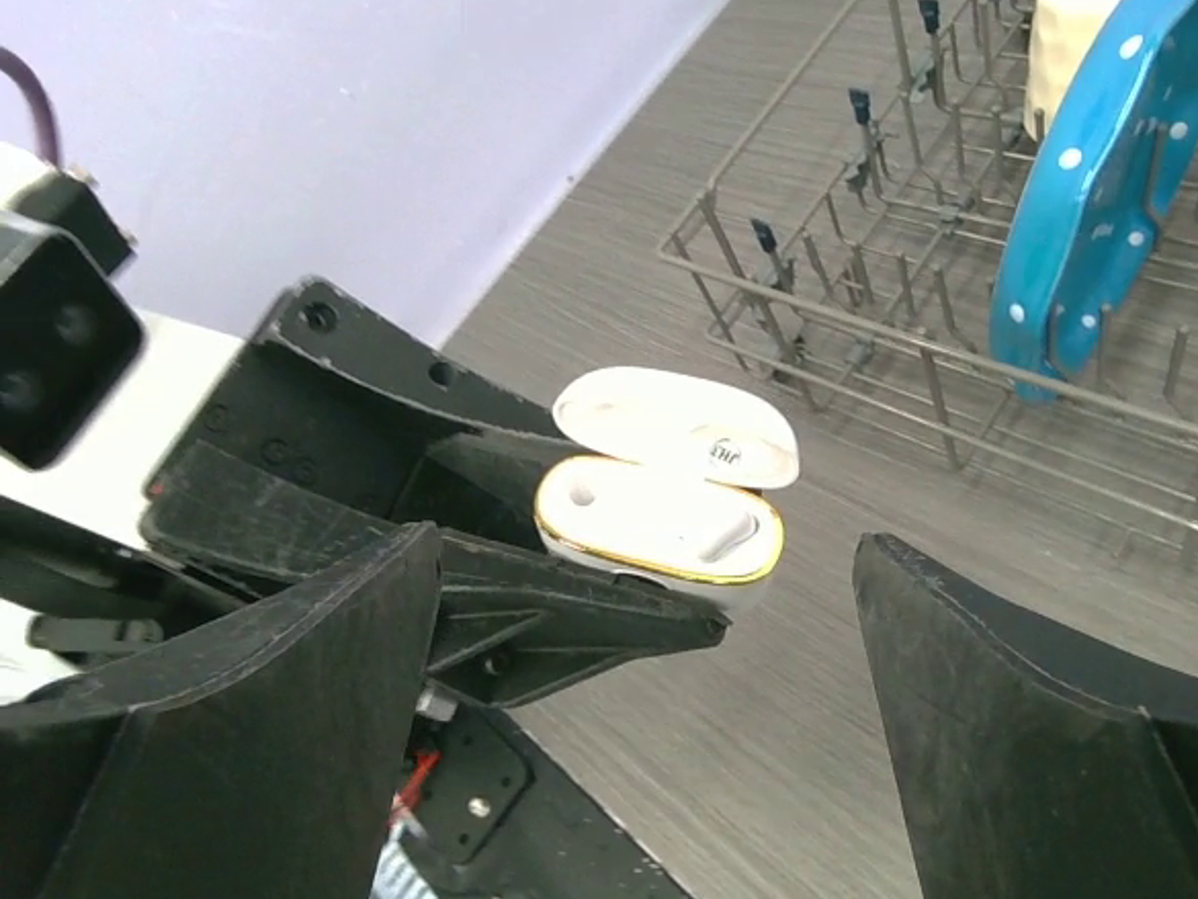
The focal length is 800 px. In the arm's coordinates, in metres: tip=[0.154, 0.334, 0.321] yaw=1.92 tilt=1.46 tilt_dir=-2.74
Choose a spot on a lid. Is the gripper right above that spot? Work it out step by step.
Lid: pixel (670, 420)
Where the gripper would land: (679, 590)
Offset right in the picture ≈ 0.004 m
Offset up in the picture ≈ 0.032 m
Picture right, in the arm's axes = (cos(yaw), sin(yaw)) = (cos(1.92), sin(1.92)) = (-0.342, 0.940)
Picture up, in the arm's axes = (-sin(yaw), cos(yaw)) = (-0.940, -0.342)
Move = offset right × picture right + offset up × picture up = 0.004 × (-0.342, 0.940) + 0.032 × (-0.940, -0.342) = (-0.031, -0.007) m
Goal = tip + move = (0.154, 0.334) + (-0.031, -0.007) = (0.123, 0.327) m
Distance to move = √((-0.031)² + (-0.007)²) = 0.032 m
Lined up (within 0.02 m)? 0.032 ≥ 0.02, so no
